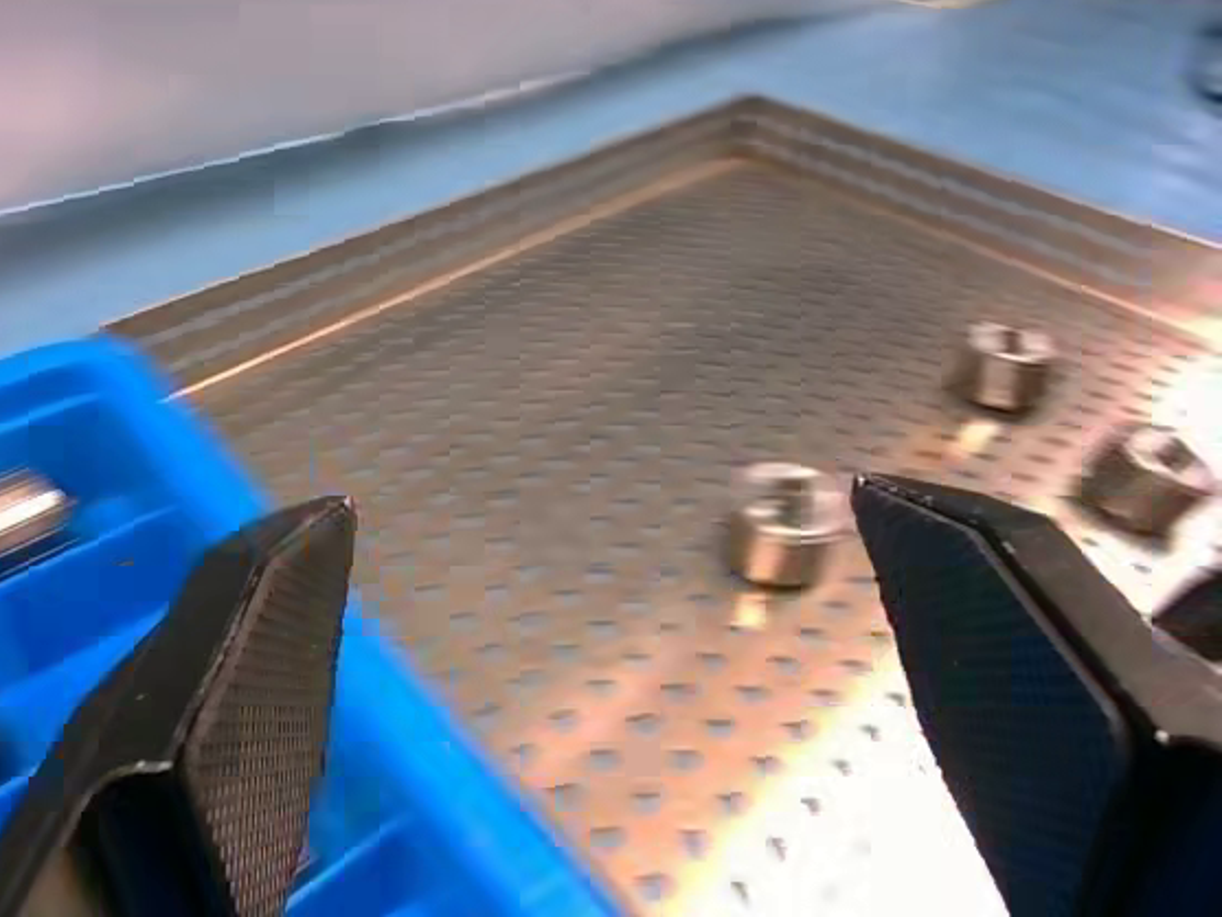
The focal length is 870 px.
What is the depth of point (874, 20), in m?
0.769
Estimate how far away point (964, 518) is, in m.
0.084
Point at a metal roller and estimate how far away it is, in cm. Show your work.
Position in the image: (1146, 477)
Edge pixels: (1108, 518), (1184, 442)
Size in the image = sqrt((1184 - 1108)^2 + (518 - 442)^2) = 107 px
Physical size ≈ 3.9 cm
Depth = focal length * physical size / size in the image = 870 * 3.9 / 107 = 31.7 cm
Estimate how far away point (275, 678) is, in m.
0.077
